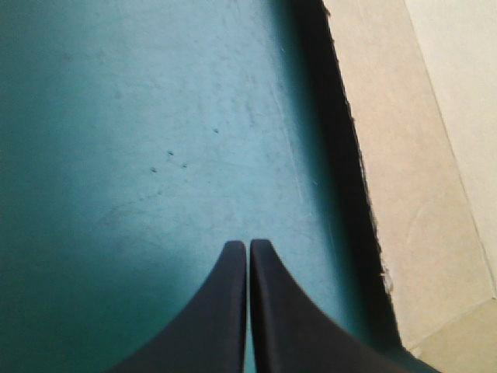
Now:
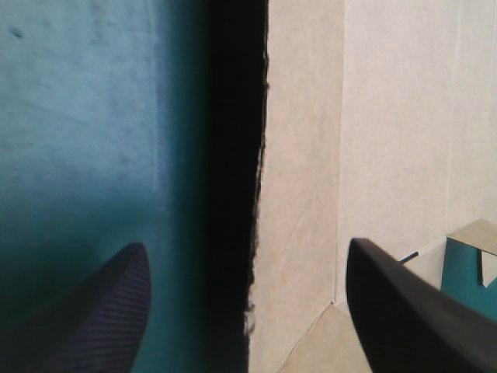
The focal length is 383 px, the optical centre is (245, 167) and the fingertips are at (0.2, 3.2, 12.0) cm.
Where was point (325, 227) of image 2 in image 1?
[455, 223]
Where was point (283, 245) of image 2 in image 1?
[405, 229]
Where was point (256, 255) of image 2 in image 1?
[378, 231]
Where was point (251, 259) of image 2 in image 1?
[375, 234]
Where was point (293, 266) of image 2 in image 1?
[423, 249]
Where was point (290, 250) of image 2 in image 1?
[415, 234]
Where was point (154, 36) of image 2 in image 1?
[283, 114]
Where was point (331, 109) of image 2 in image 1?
[429, 128]
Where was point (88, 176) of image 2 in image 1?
[261, 197]
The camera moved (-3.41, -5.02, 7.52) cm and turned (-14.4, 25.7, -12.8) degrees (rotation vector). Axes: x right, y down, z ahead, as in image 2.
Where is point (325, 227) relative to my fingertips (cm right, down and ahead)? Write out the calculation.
Match in image 1: (455, 223)
Lens distortion: small
Without the rotation = (455, 223) rotated by (14.4, -25.7, 12.8) degrees = (260, 146)
Shift in y = 146 - 227 = -81 px
Pixels from centre = 146 - 167 = -21 px
Depth = (focal length * move down - pixels from centre * move ahead) / shift = (383 * (-5.02) - (-21) * 7.52) / (-81) = (-1922.66 - (-157.92)) / (-81) = -1764.74 / (-81) = 21.8 cm
Right of the camera = (x - centre x) * depth / focal length = (325 - 245) * 21.8 / 383 = 4.6 cm
Down from the camera = (y - centre y) * depth / focal length = (227 - 167) * 21.8 / 383 = 3.4 cm
From the fingertips = (right, down, depth) - fingertips = (4.6, 3.4, 21.8) - (0.2, 3.2, 12.0) = (4.4, 0.2, 9.8) cm
Would closing now pinch that exact spot? no
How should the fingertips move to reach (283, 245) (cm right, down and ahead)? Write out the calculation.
Match in image 1: (405, 229)
Lens distortion: small
Without the rotation = (405, 229) rotated by (14.4, -25.7, 12.8) degrees = (219, 143)
Shift in y = 143 - 245 = -102 px
Pixels from centre = 143 - 167 = -24 px
Depth = (focal length * move down - pixels from centre * move ahead) / shift = (383 * (-5.02) - (-24) * 7.52) / (-102) = (-1922.66 - (-180.48)) / (-102) = -1742.18 / (-102) = 17.1 cm
Right of the camera = (x - centre x) * depth / focal length = (283 - 245) * 17.1 / 383 = 1.7 cm
Down from the camera = (y - centre y) * depth / focal length = (245 - 167) * 17.1 / 383 = 3.5 cm
From the fingertips = (right, down, depth) - fingertips = (1.7, 3.5, 17.1) - (0.2, 3.2, 12.0) = (1.5, 0.3, 5.1) cm
Would closing now pinch that exact spot? no
